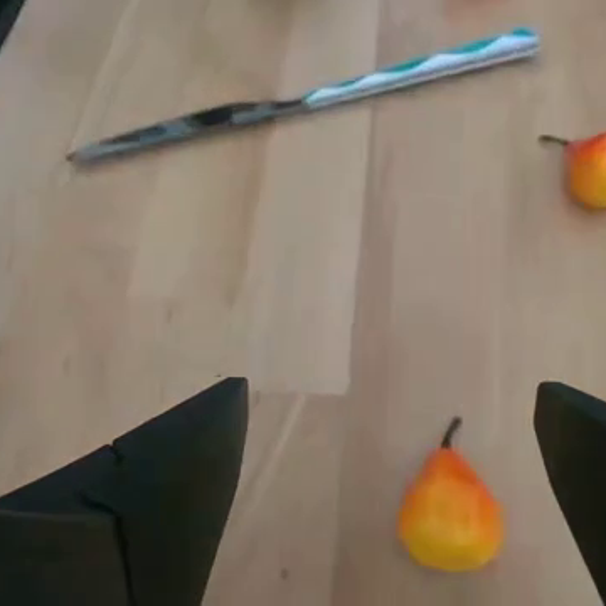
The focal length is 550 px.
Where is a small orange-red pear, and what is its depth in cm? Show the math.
Position in the image: (450, 514)
Edges: (399, 524), (483, 485)
Apparent span = √((483 − 399)² + (524 − 485)²) = 93 px
Physical span ≈ 2.8 cm
Distance from the camera = focal length × physical span / apparent span = 550 × 2.8 / 93 = 16.6 cm
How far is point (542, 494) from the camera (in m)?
0.19
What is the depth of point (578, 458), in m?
0.09
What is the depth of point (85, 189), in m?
0.24
